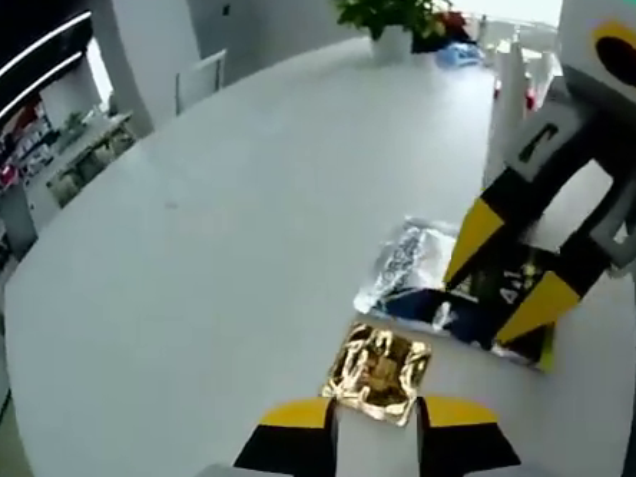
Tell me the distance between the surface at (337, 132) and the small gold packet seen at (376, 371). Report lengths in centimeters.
roughly 39.0 cm

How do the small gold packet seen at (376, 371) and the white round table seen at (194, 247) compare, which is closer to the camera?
the small gold packet

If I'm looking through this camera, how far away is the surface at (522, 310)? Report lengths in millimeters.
roughly 108 mm

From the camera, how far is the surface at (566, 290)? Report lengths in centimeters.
roughly 9.4 cm

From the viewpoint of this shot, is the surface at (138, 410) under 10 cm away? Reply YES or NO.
NO

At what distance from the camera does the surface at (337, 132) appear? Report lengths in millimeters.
roughly 477 mm

